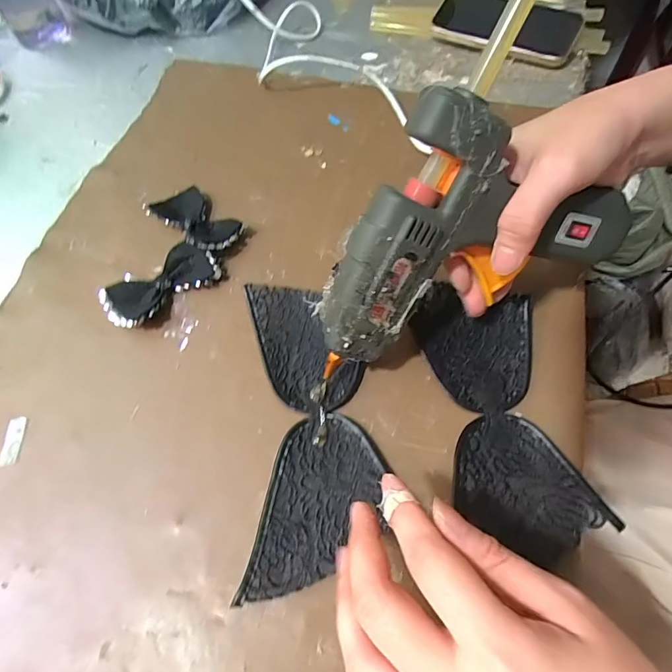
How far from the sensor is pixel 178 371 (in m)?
0.33

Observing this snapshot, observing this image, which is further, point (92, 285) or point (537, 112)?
point (537, 112)

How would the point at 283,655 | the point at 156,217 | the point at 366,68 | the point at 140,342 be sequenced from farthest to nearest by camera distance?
the point at 366,68, the point at 156,217, the point at 140,342, the point at 283,655

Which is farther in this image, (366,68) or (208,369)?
(366,68)

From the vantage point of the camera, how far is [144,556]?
0.27 metres

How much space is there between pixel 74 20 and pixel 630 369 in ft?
3.89

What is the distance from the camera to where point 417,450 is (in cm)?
28.9

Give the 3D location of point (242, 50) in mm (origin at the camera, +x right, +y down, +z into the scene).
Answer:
(-124, -379, 572)

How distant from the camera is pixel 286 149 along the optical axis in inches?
17.45

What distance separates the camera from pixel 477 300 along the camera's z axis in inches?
11.14

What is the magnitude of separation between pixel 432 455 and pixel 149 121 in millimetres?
459

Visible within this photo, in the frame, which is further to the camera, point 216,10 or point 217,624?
point 216,10

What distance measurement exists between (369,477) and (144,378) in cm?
18.2

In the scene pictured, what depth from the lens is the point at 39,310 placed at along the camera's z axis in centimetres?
36.1

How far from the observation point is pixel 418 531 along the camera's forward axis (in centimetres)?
17.8

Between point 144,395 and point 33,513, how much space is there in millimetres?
99

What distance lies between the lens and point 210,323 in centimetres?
34.9

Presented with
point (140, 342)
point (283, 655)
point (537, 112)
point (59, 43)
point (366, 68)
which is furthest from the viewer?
point (59, 43)

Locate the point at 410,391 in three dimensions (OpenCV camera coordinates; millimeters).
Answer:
(53, 40, 310)

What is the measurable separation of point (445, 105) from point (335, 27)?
1.446ft

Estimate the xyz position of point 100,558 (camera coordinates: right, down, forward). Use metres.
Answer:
(-0.148, 0.139, 0.270)

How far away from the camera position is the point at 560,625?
15.8 centimetres
